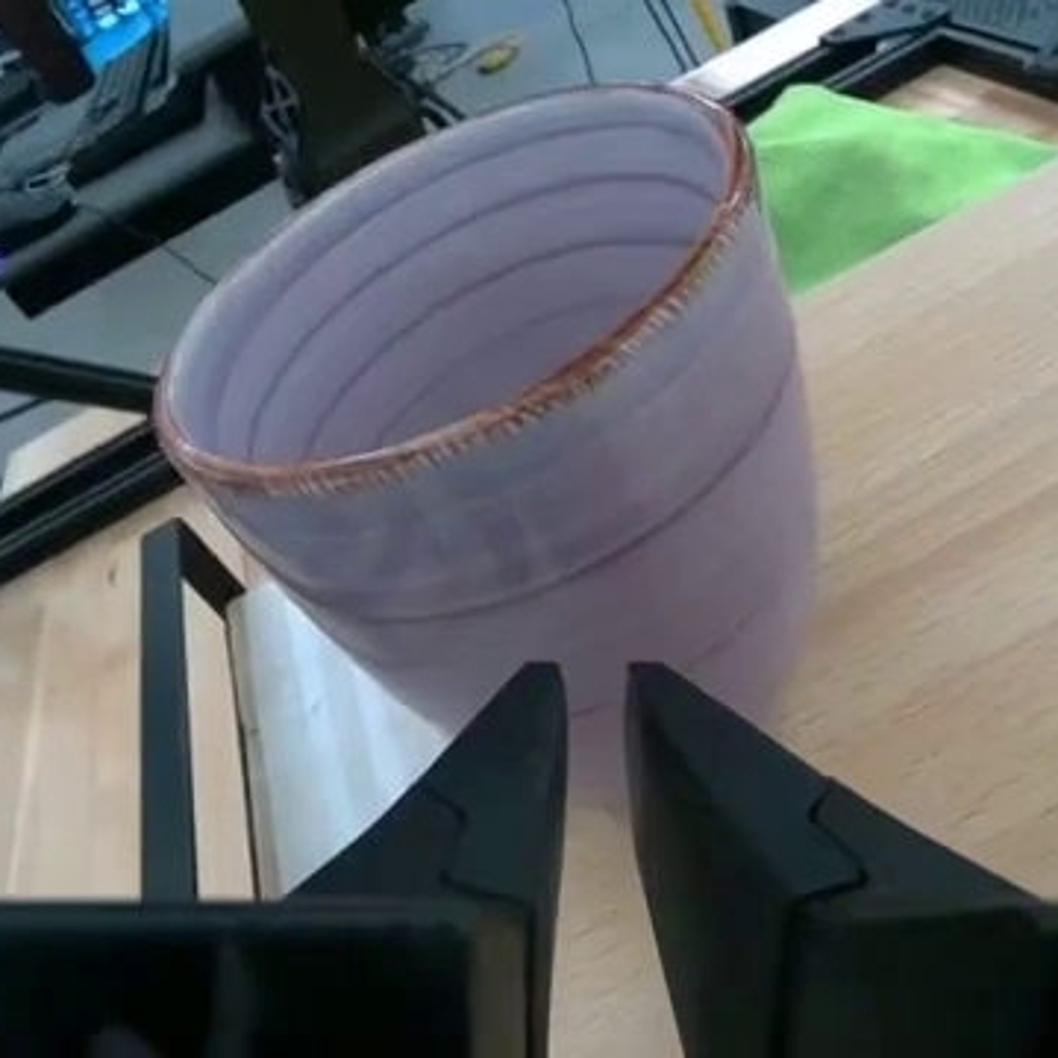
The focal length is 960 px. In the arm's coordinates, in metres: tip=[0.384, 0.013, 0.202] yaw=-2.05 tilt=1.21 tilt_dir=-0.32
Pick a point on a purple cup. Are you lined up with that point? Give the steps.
Purple cup: pixel (486, 430)
Spot straight below the gripper: (754, 951)
Gap right in the image ≈ -0.004 m
Gap up in the image ≈ 0.018 m
Image right, in the arm's axes = (cos(yaw), sin(yaw)) = (cos(-2.05), sin(-2.05)) = (-0.461, -0.887)
Image up, in the arm's axes = (-sin(yaw), cos(yaw)) = (0.887, -0.461)
Move = gap right × image right + gap up × image up = -0.004 × (-0.461, -0.887) + 0.018 × (0.887, -0.461) = (0.018, -0.005) m
New position = tip + move = (0.384, 0.013) + (0.018, -0.005) = (0.402, 0.008) m
Length of the move = √(0.018² + (-0.005)²) = 0.019 m
Lined up (within 0.02 m)? 0.019 < 0.02, so yes
